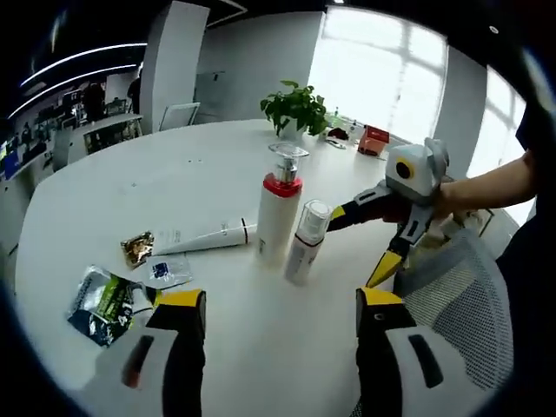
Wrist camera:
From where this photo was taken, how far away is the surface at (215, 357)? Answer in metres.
~0.140 metres
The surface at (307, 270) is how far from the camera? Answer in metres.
~0.234 metres
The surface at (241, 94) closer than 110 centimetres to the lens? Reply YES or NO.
NO
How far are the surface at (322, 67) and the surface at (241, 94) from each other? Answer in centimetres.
~139.5 centimetres
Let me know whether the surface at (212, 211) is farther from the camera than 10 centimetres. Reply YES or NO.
YES
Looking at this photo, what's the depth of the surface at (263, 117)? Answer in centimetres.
~261.3 centimetres
